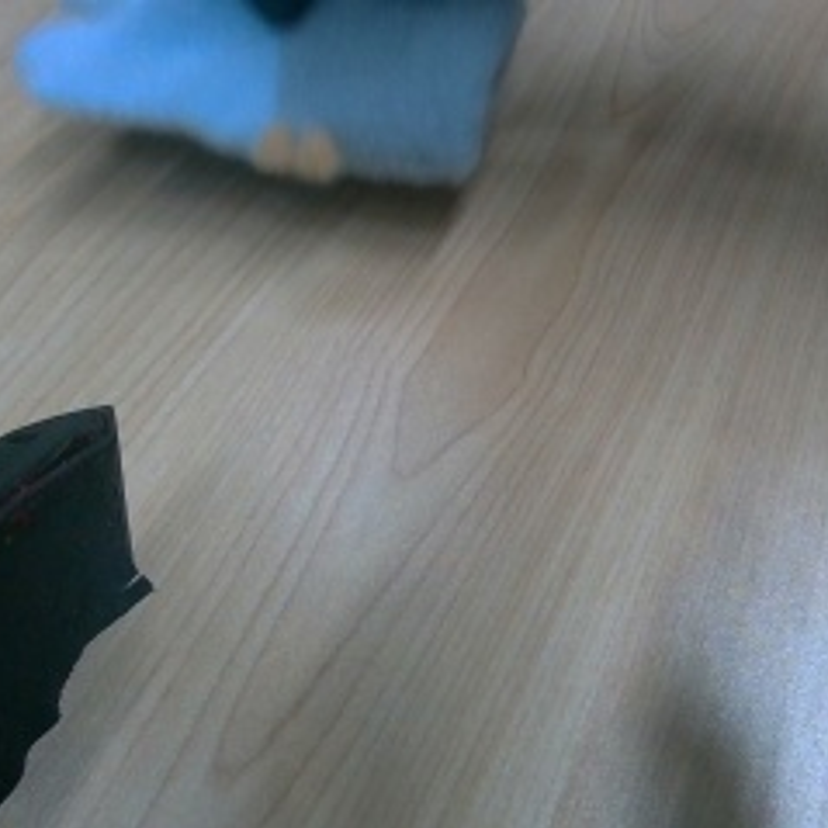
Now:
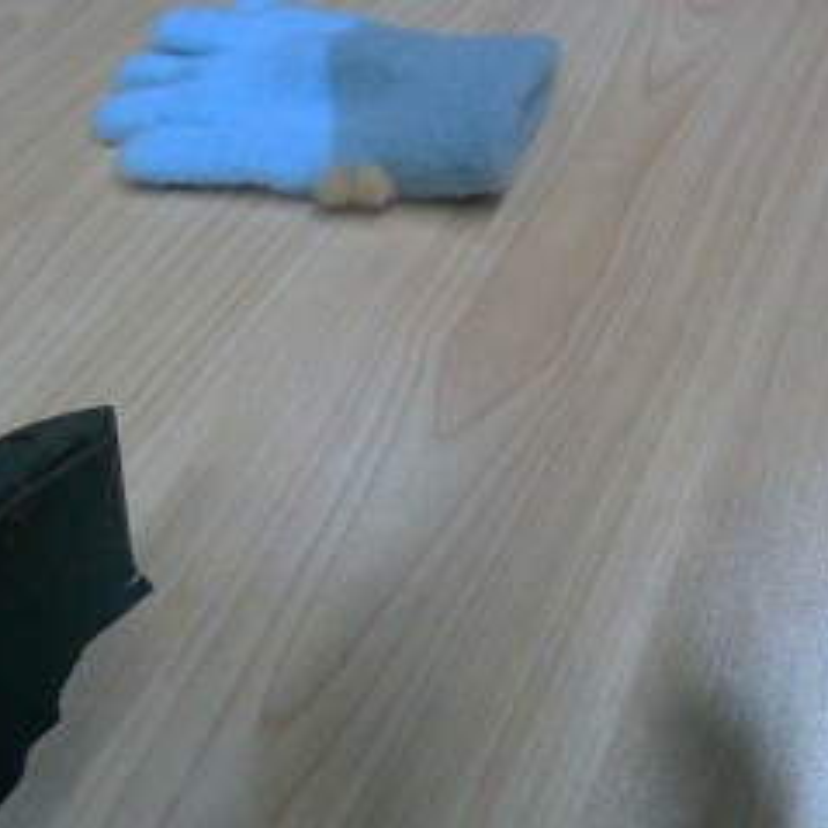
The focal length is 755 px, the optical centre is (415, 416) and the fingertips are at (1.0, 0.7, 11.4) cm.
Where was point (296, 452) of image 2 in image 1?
[254, 491]
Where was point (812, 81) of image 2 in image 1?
[777, 107]
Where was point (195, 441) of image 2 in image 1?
[153, 479]
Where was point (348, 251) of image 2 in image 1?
[308, 284]
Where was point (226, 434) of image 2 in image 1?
[184, 473]
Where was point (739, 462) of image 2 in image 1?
[698, 500]
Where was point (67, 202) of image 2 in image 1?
[28, 231]
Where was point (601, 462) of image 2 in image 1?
[559, 501]
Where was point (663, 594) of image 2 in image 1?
[621, 632]
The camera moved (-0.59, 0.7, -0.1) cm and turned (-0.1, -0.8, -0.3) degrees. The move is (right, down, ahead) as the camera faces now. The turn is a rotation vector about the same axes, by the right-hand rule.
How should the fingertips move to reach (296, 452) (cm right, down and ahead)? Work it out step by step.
Match in image 1: (254, 491)
Lens distortion: small
Without the rotation = (254, 491) rotated by (0.1, 0.8, 0.3) degrees = (265, 489)
Disparity in y = 489 - 452 = 37 px
Pixels from centre = 489 - 416 = 73 px
Depth = (focal length * move down - pixels from centre * move ahead) / disparity = (755 * 0.7 - 73 * (-0.1)) / 37 = (528.5 - (-7.3)) / 37 = 535.8 / 37 = 14.5 cm
Right of the camera = (x - centre x) * depth / focal length = (296 - 415) * 14.5 / 755 = -2.3 cm
Down from the camera = (y - centre y) * depth / focal length = (452 - 416) * 14.5 / 755 = 0.7 cm
From the fingertips = (right, down, depth) - fingertips = (-2.3, 0.7, 14.5) - (1.0, 0.7, 11.4) = (-3.3, 0.0, 3.1) cm
Is that point where the fingertips would close? no
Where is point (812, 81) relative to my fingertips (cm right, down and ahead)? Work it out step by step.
Match in image 1: (777, 107)
Lens distortion: small
Without the rotation = (777, 107) rotated by (0.1, 0.8, 0.3) degrees = (792, 105)
Disparity in y = 105 - 81 = 24 px
Pixels from centre = 105 - 416 = -311 px
Depth = (focal length * move down - pixels from centre * move ahead) / disparity = (755 * 0.7 - (-311) * (-0.1)) / 24 = (528.5 - 31.1) / 24 = 497.4 / 24 = 20.7 cm
Right of the camera: about 11.0 cm
Down from the camera: about -9.3 cm
From the fingertips = (right, down, depth) - fingertips = (11.0, -9.3, 20.7) - (1.0, 0.7, 11.4) = (10.0, -10.0, 9.3) cm
Is that point where the fingertips would close? no
